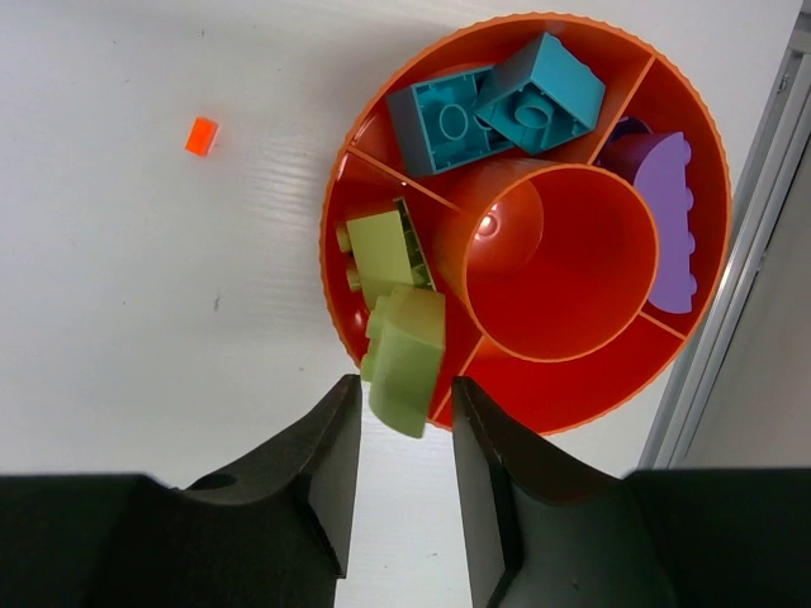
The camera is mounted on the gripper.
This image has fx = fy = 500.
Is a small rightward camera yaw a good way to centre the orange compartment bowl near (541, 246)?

Yes

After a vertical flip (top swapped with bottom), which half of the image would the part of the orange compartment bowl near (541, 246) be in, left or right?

Right

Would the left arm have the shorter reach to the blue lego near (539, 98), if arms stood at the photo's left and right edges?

No

